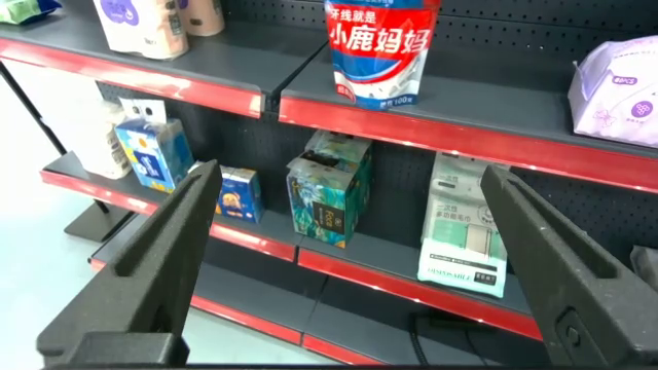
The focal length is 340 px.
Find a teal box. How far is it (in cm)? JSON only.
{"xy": [154, 142], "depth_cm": 76.2}
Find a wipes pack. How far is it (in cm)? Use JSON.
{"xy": [380, 30], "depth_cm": 42.9}
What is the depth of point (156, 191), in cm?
87.4
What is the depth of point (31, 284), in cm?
117.1
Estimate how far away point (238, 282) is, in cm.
106.1
